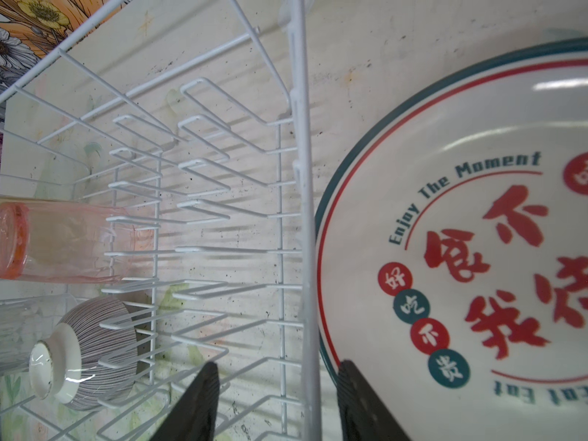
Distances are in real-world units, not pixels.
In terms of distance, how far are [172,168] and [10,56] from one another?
0.532 metres

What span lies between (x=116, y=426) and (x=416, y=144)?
0.420m

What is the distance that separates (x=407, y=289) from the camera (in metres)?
0.145

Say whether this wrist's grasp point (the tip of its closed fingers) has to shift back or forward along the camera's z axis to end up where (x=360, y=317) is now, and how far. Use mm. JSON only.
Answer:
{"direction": "forward", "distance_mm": 59}

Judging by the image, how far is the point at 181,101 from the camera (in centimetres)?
29.0

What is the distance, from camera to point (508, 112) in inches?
5.14

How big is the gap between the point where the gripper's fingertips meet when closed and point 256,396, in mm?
150

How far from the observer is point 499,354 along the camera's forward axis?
12.5cm

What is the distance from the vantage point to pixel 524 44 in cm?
16.5

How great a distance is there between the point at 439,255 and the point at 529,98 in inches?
3.08

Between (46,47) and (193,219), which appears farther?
(46,47)

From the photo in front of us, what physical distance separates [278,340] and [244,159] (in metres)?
0.160

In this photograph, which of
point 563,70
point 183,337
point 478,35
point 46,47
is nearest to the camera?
point 563,70

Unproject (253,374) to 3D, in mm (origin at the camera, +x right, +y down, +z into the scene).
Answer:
(-37, 129, 212)

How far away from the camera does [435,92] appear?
0.136 m

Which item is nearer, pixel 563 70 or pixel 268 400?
pixel 563 70

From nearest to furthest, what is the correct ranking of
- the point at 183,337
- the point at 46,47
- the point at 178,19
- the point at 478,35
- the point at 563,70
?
the point at 563,70, the point at 478,35, the point at 183,337, the point at 178,19, the point at 46,47

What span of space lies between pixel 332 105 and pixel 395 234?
117mm

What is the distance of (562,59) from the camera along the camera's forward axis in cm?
11.8

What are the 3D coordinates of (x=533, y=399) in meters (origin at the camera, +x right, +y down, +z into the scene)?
(0.111, 0.078, 0.118)

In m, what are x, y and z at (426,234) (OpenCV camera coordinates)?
(0.074, 0.008, 0.145)

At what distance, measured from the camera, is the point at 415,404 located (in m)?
0.134

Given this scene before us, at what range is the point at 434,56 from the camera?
0.185 meters

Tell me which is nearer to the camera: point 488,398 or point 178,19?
point 488,398

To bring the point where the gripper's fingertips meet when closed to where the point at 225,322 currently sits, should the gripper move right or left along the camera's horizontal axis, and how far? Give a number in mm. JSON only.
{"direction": "left", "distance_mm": 59}

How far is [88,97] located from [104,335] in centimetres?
36.4

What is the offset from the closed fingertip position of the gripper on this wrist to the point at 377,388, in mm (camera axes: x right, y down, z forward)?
(54, 34, 47)
